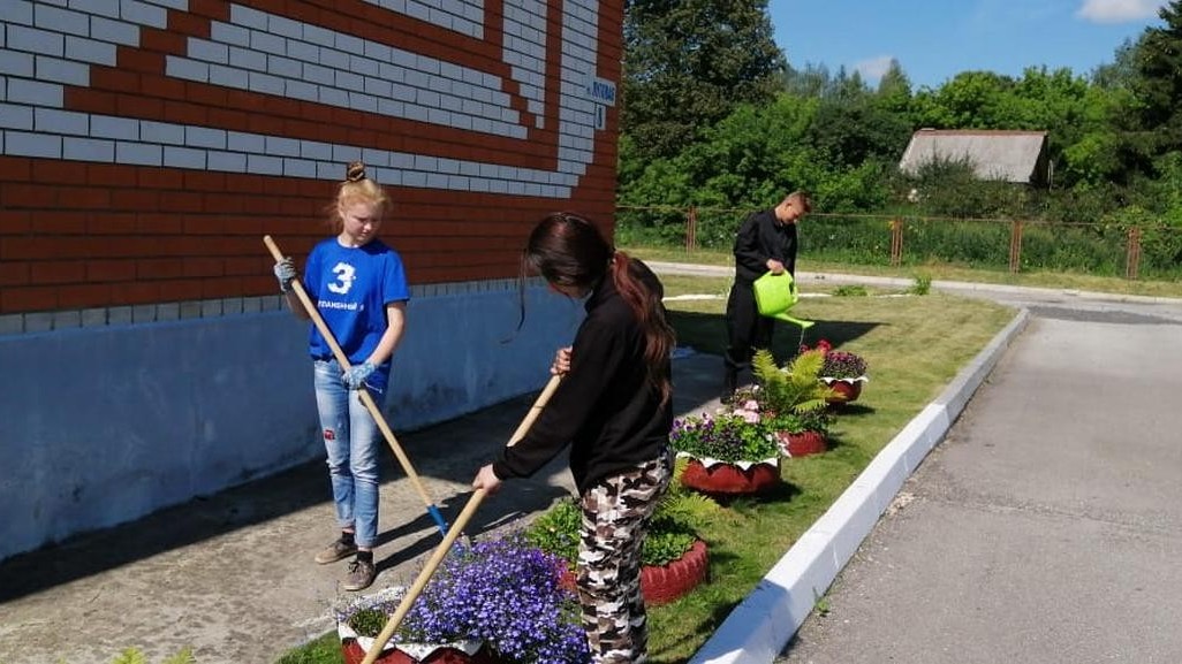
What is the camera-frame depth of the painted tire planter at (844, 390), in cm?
821.9
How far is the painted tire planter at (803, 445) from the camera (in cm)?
685.9
